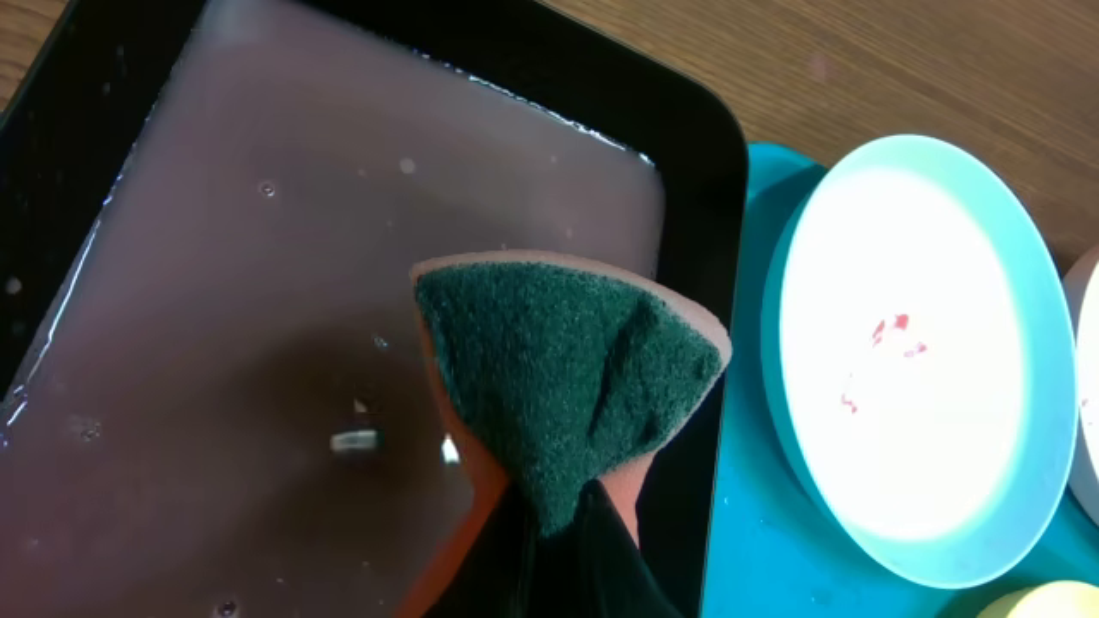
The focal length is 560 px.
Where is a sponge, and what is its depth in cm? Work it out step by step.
Position in the image: (581, 357)
Edge pixels: (506, 252), (647, 452)
Size in the image = √((647 - 506)² + (452 - 252)²) = 245 px
Real size ≈ 3.8 cm
Distance from the camera = focal length × real size / size in the image = 560 × 3.8 / 245 = 8.7 cm
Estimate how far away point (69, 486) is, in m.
0.135
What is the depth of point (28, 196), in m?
0.124
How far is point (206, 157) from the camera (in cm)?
16.3
